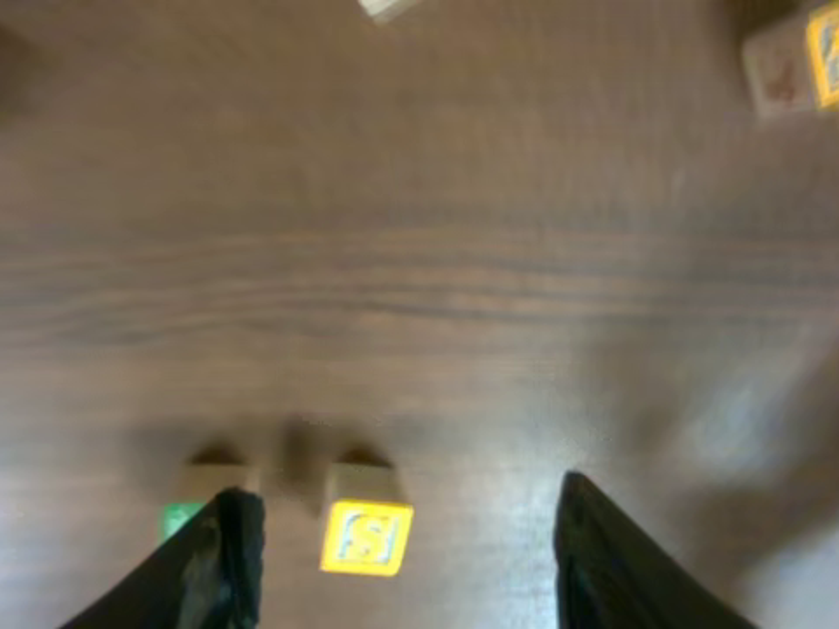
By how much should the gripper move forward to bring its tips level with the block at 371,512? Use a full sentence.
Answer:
Ignoring sideways offset, the block at 371,512 is ahead of the fingertips along the gripper's pointing direction by 0.090 m.
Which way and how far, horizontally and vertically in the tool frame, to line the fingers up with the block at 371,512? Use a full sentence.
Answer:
The in-plane displacement from the gripper axis to the block at 371,512 amounts to 0.006 m to the left and 0.090 m down.
